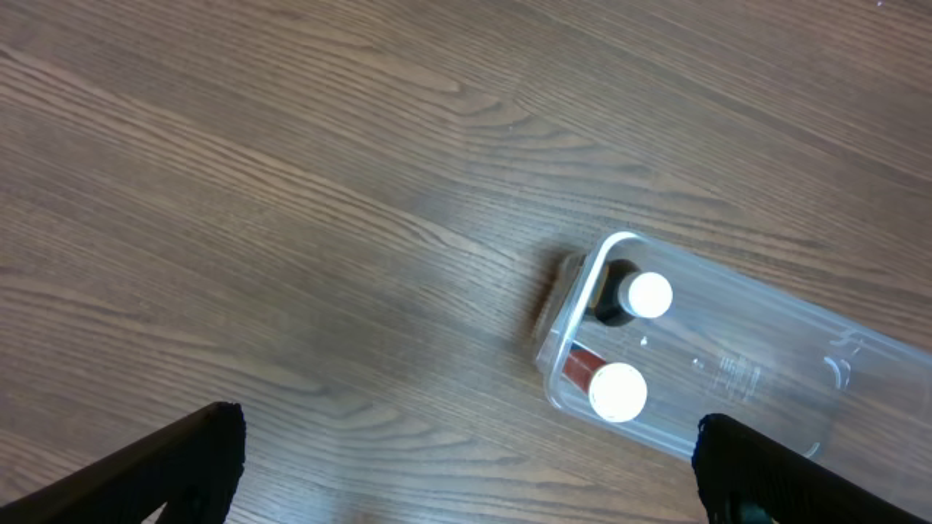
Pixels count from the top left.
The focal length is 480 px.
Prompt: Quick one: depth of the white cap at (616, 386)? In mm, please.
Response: 275

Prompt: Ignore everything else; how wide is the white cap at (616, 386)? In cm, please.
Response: 3.5

